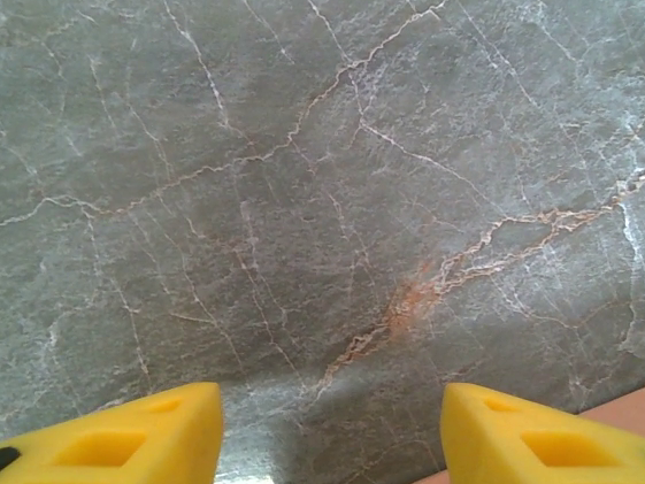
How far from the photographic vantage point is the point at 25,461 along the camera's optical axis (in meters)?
0.062

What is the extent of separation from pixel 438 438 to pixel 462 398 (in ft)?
0.131

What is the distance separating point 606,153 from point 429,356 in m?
0.068

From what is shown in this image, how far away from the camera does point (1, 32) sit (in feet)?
0.292

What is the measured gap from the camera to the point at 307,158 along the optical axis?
0.333ft

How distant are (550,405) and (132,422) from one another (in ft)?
0.339

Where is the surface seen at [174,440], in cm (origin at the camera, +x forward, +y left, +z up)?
(6.9, 2.3, -3.0)

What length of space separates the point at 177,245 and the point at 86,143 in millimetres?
28

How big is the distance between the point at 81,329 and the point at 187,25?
69 mm

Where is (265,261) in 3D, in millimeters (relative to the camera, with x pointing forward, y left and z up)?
(103, 13, -4)

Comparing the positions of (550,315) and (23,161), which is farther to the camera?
(550,315)

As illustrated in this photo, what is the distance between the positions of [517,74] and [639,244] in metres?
0.056

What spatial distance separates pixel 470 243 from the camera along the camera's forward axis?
4.34 inches

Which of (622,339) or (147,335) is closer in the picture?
(147,335)

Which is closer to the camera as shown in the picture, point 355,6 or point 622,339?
point 355,6

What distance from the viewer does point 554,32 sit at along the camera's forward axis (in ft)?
0.351

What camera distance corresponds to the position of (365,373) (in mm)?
110

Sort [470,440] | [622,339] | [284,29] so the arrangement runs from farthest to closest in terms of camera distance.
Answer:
[622,339] > [284,29] > [470,440]

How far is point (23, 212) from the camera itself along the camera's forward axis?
93 mm

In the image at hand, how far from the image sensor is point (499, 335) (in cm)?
11.4

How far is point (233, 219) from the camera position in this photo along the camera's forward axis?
0.100 metres

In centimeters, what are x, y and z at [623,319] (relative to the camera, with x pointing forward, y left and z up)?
(12.0, -8.1, -2.1)

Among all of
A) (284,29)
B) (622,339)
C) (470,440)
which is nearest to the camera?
(470,440)
